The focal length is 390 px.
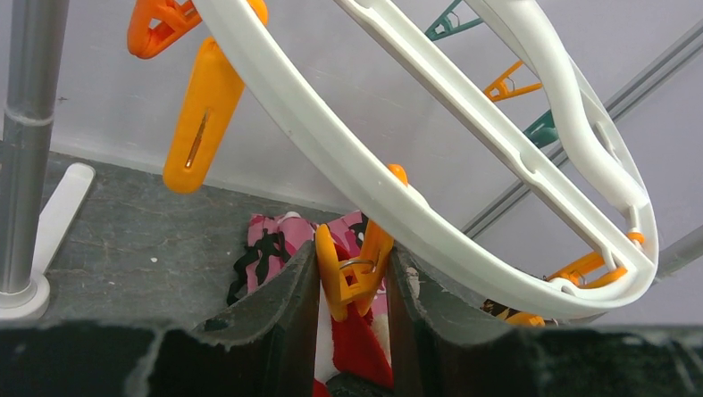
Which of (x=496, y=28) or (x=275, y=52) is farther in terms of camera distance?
(x=496, y=28)

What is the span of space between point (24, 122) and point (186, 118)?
18.1 centimetres

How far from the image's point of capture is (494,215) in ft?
2.861

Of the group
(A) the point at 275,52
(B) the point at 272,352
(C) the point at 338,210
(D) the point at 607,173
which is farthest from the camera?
(C) the point at 338,210

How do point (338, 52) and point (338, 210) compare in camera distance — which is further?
point (338, 210)

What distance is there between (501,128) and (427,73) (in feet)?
0.142

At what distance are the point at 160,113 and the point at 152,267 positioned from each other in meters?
0.216

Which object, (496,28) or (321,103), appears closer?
(321,103)

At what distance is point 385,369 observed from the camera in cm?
14.8

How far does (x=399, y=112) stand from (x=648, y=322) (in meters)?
0.515

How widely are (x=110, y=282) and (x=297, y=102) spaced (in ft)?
1.491

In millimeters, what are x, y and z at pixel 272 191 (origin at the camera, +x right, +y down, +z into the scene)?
(-139, -13, 687)

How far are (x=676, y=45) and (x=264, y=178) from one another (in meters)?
0.725

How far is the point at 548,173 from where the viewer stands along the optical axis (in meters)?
0.181

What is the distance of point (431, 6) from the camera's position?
1.701 ft

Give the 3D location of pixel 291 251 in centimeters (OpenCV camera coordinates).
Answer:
(-8.4, 7.4, 54.3)

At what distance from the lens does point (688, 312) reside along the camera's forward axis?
1.813 ft

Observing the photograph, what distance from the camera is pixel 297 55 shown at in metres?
0.525

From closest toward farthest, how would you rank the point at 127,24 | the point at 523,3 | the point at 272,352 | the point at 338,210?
the point at 272,352 → the point at 523,3 → the point at 127,24 → the point at 338,210

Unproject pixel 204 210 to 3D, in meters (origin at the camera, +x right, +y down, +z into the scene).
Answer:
(-0.221, 0.019, 0.583)

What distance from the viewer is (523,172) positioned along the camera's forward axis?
180mm

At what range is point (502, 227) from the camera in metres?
0.859

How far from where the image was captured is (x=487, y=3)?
21.1cm
